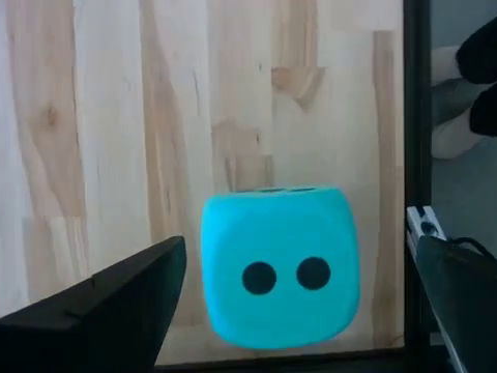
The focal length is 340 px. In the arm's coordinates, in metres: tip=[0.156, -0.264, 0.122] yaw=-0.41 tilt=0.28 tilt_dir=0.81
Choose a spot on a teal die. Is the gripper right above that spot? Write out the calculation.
Teal die: pixel (279, 263)
Where the gripper would land: (284, 220)
Offset right in the image ~ -0.003 m
Offset up in the image ~ -0.021 m
Image right, in the arm's axes = (cos(yaw), sin(yaw)) = (cos(-0.41), sin(-0.41)) = (0.917, -0.399)
Image up, in the arm's axes = (-sin(yaw), cos(yaw)) = (0.399, 0.917)
Move = offset right * image right + offset up * image up = -0.003 * (0.917, -0.399) + (-0.021) * (0.399, 0.917) = (-0.011, -0.018) m
Goal = tip + move = (0.156, -0.264) + (-0.011, -0.018) = (0.145, -0.282) m
Length of the move = sqrt((-0.011)**2 + (-0.018)**2) = 0.021 m
Lined up (within 0.02 m)? 0.021 >= 0.02, so no
